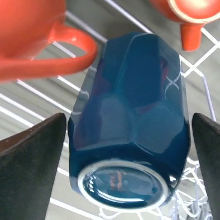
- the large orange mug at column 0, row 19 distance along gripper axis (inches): 0.5
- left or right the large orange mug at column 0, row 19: left
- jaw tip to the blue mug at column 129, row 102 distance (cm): 3.5
